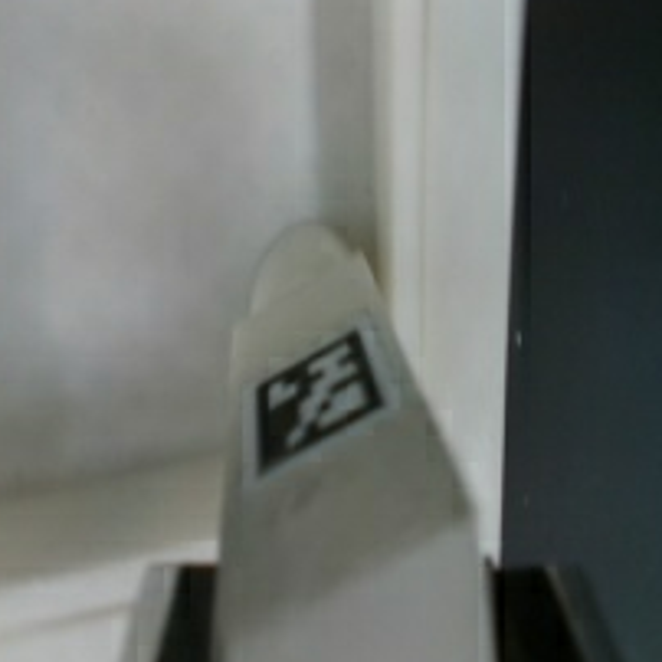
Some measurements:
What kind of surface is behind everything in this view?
A plain, pale surface
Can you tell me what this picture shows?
A blurry close-up shows a pale, tapering object with a black-and-white square marker on it, next to a white edge and a dark area on the right.
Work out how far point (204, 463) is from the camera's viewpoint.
146 millimetres.
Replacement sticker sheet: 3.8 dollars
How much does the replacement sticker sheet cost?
The replacement sticker sheet costs 3.8 dollars.
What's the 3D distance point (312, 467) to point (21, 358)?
That's roughly 100 millimetres.
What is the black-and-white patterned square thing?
A printed marker tag
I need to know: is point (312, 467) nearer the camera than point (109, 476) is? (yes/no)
Yes
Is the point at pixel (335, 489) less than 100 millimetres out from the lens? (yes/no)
Yes
